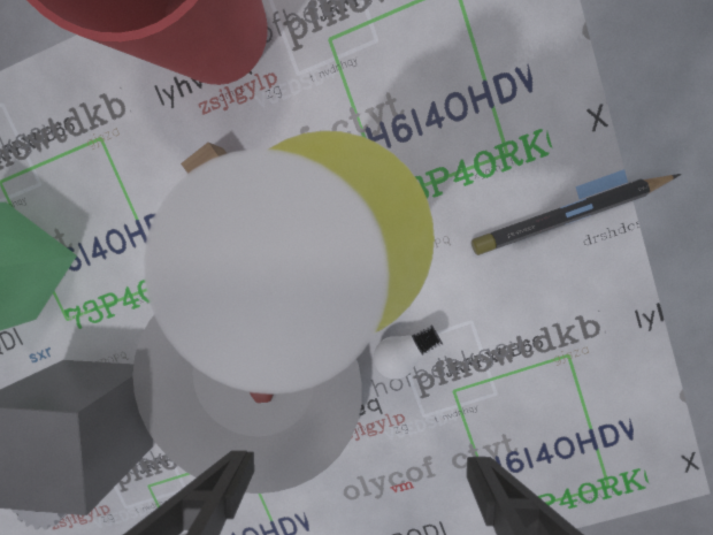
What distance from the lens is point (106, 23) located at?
0.168 meters

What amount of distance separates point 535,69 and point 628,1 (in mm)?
57

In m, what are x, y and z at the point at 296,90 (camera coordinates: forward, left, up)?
(0.216, 0.035, 0.103)

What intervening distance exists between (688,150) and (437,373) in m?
0.193

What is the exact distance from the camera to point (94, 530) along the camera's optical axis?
27.0 centimetres

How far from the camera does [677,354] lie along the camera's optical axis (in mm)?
226

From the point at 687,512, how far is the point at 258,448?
0.286 metres

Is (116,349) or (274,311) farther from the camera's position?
(116,349)

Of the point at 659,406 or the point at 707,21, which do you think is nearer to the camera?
the point at 707,21

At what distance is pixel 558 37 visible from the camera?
20.4 centimetres

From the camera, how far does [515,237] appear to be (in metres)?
0.212

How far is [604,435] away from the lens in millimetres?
236

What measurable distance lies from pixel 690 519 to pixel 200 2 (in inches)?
15.57

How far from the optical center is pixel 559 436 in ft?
0.781

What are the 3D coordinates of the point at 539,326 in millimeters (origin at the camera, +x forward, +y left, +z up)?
(228, -114, -37)

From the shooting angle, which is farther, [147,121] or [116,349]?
[116,349]

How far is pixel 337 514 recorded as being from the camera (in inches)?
10.09

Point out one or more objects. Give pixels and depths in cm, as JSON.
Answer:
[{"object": "bottle", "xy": [288, 259], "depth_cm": 4.4}, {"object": "plate", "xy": [235, 421], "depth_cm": 24.6}, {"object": "cube", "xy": [64, 437], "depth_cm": 19.1}, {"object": "pencil", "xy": [568, 214], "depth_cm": 20.8}, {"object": "bulb", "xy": [404, 352], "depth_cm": 21.3}]
